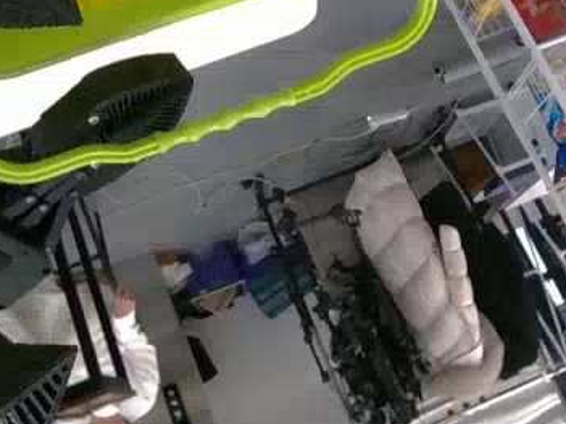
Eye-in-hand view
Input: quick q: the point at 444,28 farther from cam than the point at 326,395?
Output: no
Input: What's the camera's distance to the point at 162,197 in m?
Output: 3.26 m
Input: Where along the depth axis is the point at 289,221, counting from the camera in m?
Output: 3.20 m
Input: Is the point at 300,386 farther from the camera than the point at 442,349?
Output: yes
